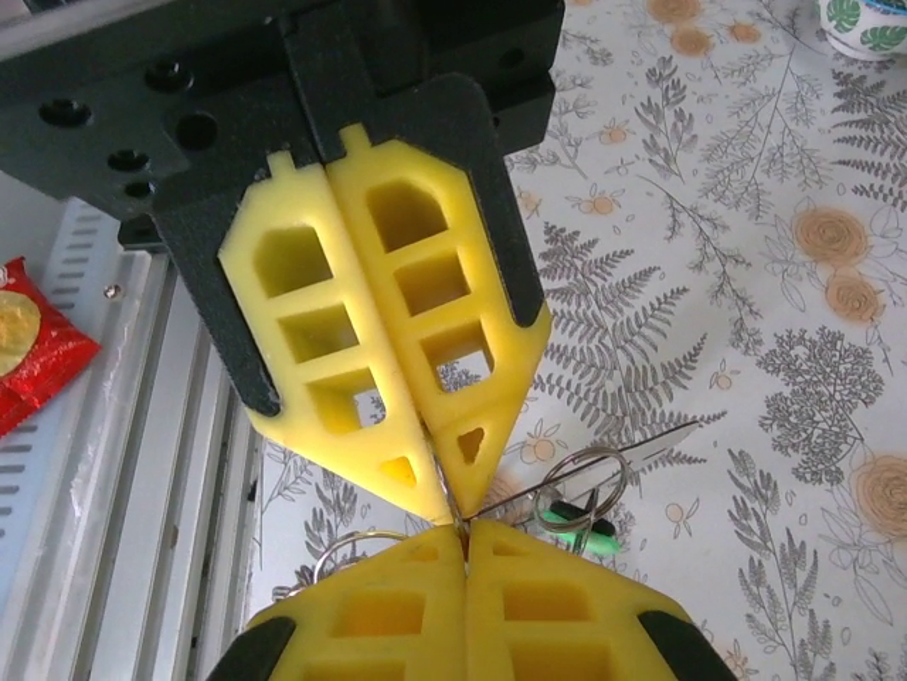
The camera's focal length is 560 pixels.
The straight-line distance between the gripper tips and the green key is 18 cm.
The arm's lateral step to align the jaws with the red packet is 23 cm left.
